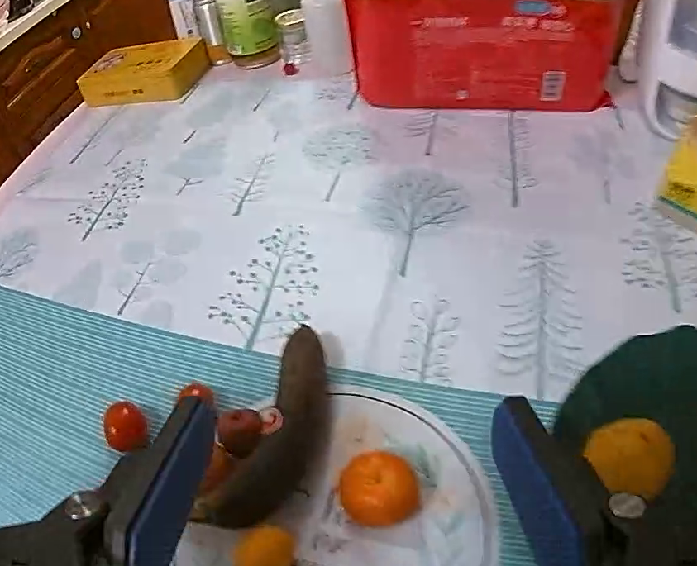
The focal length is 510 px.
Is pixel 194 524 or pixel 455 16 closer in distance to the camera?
pixel 194 524

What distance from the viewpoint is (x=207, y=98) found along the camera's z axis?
0.605 m

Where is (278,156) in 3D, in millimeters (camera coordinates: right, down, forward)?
(-72, -129, 503)

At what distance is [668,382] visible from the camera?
286 mm

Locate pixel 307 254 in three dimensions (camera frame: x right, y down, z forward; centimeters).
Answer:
(-3.3, -2.3, 41.2)

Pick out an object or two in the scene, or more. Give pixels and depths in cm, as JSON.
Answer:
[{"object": "yellow tin", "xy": [140, 73], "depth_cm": 59.8}, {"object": "mandarin", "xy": [380, 486], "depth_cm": 25.5}, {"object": "dark overripe banana", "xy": [284, 445], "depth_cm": 27.8}, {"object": "smaller orange", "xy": [266, 555], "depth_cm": 24.2}]

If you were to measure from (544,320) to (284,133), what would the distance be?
0.337 metres

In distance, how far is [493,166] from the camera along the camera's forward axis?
0.457 metres

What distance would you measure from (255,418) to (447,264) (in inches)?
7.37

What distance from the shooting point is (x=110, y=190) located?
50.6cm

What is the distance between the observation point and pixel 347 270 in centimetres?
39.6

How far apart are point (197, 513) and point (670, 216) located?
0.439m

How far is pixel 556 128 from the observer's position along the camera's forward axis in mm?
485

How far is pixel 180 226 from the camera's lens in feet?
1.480

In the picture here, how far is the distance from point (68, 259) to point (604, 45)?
0.583m

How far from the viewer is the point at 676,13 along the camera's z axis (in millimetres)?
357

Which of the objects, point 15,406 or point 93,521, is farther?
point 15,406

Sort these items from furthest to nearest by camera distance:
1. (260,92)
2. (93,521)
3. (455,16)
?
(260,92), (455,16), (93,521)
